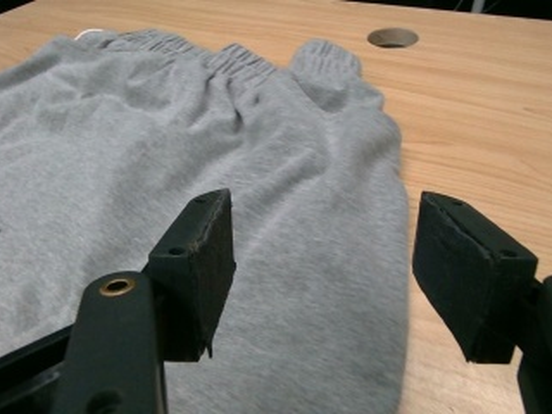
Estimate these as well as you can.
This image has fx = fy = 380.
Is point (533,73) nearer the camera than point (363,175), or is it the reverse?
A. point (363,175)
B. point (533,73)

A.

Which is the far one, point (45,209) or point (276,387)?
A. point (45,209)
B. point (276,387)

A.

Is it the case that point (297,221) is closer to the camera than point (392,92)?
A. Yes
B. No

A.

